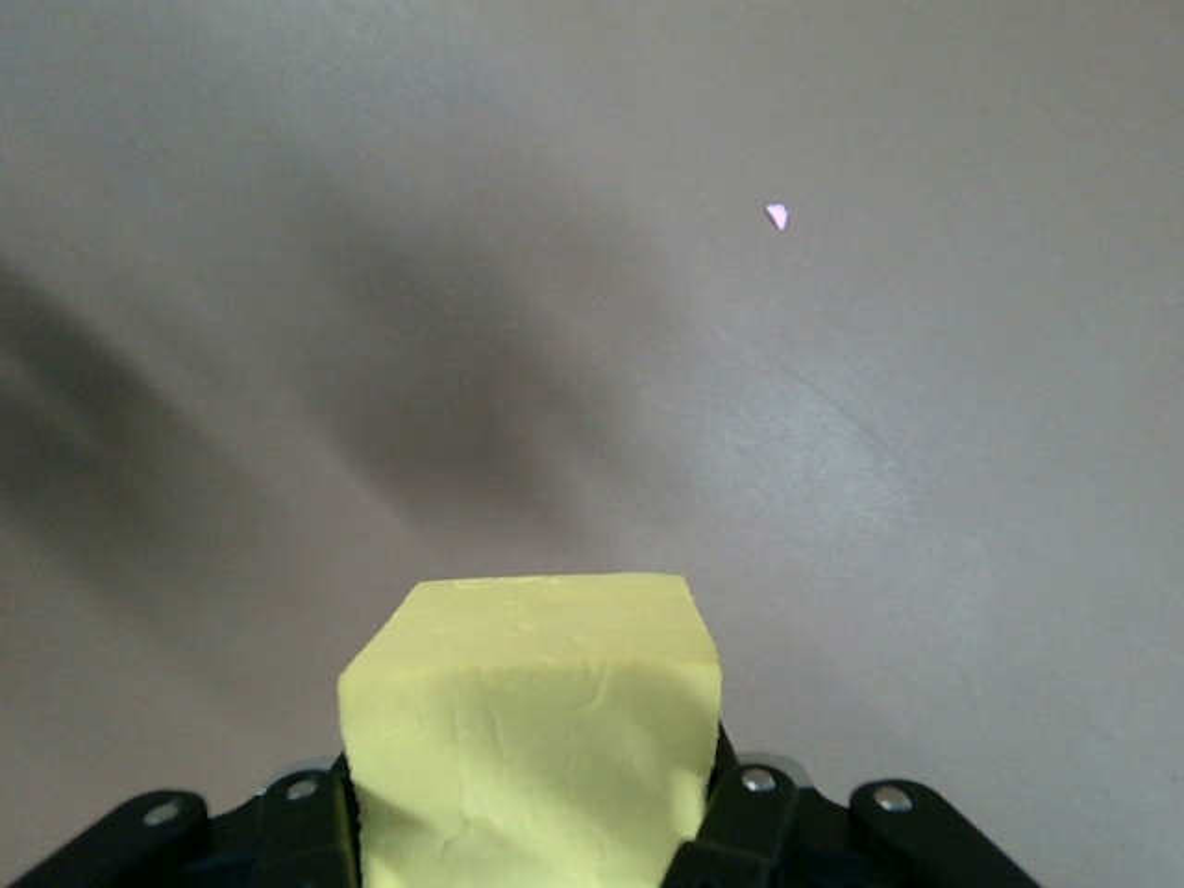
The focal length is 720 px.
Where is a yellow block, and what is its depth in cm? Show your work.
Location: (531, 716)
Edge pixels: (343, 730), (716, 730)
Size in the image = 716 - 343 = 373 px
Actual size: about 6.1 cm
Depth = focal length * actual size / size in the image = 720 * 6.1 / 373 = 11.8 cm
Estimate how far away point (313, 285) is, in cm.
30.2
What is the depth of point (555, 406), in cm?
30.5
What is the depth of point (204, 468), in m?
0.32
